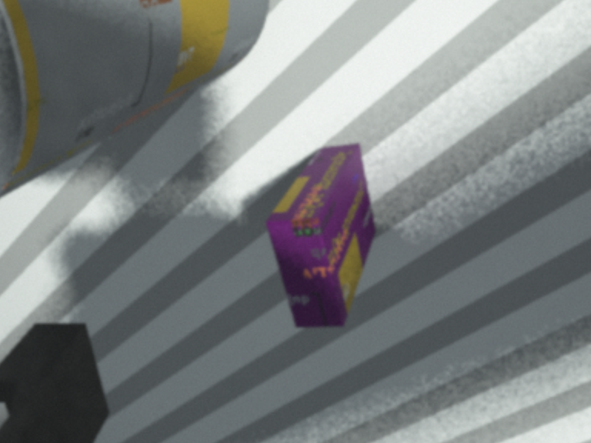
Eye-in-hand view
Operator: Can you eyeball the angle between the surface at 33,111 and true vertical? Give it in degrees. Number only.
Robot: 1
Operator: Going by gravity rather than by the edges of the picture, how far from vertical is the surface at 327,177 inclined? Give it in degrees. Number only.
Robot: 0
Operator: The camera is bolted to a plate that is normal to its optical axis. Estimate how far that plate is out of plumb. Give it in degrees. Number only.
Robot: 57
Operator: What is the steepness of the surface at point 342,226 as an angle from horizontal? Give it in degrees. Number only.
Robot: 90
